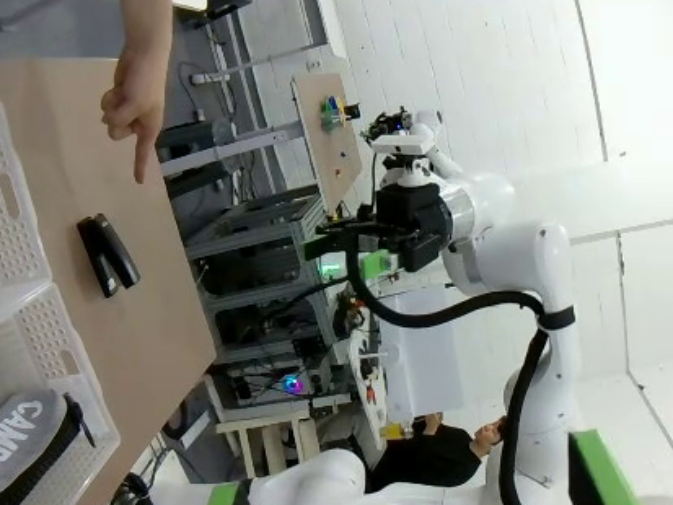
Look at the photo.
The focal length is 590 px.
Depth-wise, of the grey pouch at 8,448 and the black stapler at 109,254, the nearer is the grey pouch.
The straight-line distance between the surface at 600,31 and the black stapler at 109,254 is 3.73m.
From the lens, the surface at 434,79 is about 3.86m away.
The real-world distance between the grey pouch at 8,448 and the surface at 206,25 is approximately 3.56m.
The surface at 189,411 sits 2.64m from the camera.
The surface at 600,31 appears at a camera distance of 3.52m.
